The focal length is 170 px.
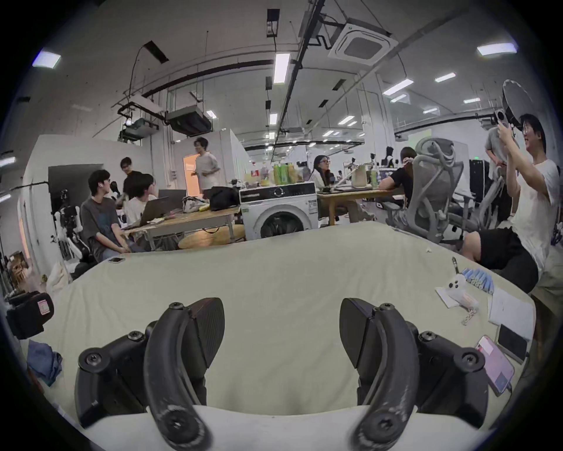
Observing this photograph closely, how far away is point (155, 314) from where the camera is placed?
1.138 feet

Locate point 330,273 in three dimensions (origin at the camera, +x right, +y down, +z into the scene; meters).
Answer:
(0.159, 0.153, 0.512)

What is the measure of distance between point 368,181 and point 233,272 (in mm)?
1326

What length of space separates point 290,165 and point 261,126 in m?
7.375

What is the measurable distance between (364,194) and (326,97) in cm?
798.3

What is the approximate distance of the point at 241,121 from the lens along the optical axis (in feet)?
21.995

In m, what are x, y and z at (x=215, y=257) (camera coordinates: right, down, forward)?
(-0.314, 0.152, 0.743)

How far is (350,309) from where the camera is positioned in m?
0.078

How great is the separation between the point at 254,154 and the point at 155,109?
5061 millimetres

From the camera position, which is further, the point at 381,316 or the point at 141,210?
the point at 141,210

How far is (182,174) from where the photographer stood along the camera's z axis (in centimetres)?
533.6

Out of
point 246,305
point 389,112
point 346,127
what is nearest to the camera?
point 246,305

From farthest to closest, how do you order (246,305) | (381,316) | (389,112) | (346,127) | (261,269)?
(346,127) > (389,112) > (261,269) > (246,305) > (381,316)

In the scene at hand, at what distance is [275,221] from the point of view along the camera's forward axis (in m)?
1.305

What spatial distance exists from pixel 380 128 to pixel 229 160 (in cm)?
578.0

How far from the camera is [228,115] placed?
6.362 m

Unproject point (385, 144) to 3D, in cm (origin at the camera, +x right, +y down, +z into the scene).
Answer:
(384.3, -303.1, 493.7)

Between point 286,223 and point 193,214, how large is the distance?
714 mm

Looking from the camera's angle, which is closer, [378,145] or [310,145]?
[378,145]

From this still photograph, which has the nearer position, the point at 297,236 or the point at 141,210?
the point at 297,236

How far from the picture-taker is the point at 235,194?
117.6 cm

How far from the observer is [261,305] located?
40.6cm

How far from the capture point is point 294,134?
7496 mm
